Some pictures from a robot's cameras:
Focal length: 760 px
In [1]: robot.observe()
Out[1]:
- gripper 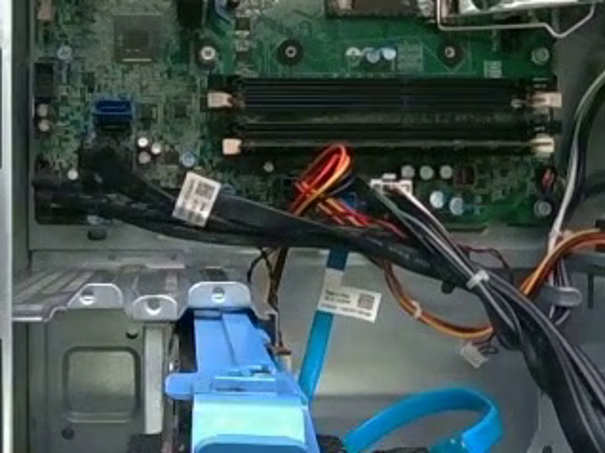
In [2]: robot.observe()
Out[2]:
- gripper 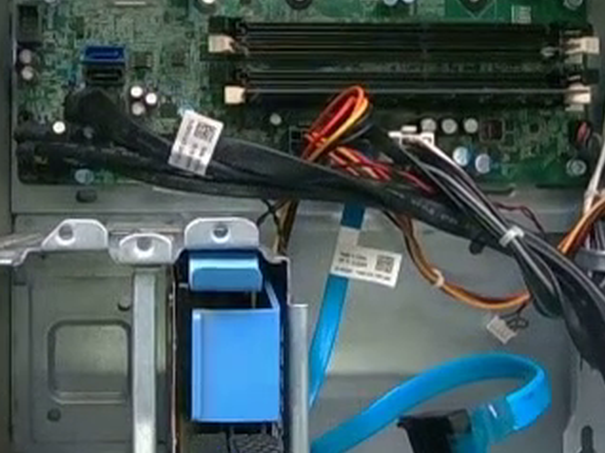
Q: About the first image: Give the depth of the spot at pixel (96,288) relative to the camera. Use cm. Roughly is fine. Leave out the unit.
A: 20
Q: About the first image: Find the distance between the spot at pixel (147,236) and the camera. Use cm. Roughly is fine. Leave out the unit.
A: 36
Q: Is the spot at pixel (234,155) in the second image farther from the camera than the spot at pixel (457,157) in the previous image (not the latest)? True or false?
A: false
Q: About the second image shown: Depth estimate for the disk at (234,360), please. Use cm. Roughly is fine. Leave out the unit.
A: 18
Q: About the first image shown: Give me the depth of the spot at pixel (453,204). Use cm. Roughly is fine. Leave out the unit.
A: 36
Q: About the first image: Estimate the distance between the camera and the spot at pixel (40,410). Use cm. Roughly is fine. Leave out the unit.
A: 35
